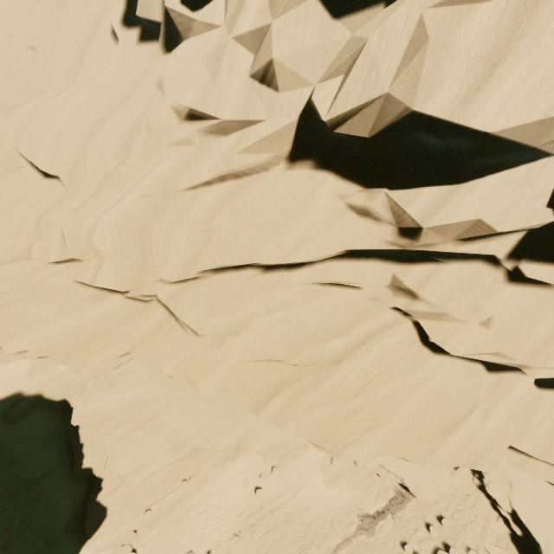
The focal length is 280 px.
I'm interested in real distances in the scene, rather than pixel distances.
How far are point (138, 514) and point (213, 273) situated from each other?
18.9 metres

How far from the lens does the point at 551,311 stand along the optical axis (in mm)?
6094

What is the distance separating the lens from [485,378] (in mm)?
7484

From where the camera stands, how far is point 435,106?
150 inches

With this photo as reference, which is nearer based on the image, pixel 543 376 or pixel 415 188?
pixel 415 188

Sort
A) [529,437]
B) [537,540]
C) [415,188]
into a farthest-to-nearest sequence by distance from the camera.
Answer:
[537,540], [529,437], [415,188]

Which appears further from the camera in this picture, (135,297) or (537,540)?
(537,540)

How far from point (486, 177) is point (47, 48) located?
10728 mm

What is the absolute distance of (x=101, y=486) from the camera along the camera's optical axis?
56.6ft

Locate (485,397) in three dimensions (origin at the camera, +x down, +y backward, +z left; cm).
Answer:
(313, -717, -539)

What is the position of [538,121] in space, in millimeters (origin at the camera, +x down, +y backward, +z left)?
(-1951, -3479, -3288)

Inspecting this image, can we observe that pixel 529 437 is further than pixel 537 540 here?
No

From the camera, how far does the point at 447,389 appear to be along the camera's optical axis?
275 inches

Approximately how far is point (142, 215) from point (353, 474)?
2014 cm

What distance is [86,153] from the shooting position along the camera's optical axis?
6.29 meters

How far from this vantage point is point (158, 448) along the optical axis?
1759 centimetres

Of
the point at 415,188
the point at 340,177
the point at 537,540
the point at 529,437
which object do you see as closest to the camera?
the point at 415,188

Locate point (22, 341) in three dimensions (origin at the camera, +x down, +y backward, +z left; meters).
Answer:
(1.48, -6.36, 5.85)

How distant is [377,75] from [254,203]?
9.97ft

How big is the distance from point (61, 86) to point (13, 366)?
2531 cm

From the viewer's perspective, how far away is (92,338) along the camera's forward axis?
677cm

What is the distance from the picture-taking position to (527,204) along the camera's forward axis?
15.6 ft

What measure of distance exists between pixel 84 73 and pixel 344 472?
22.9 meters
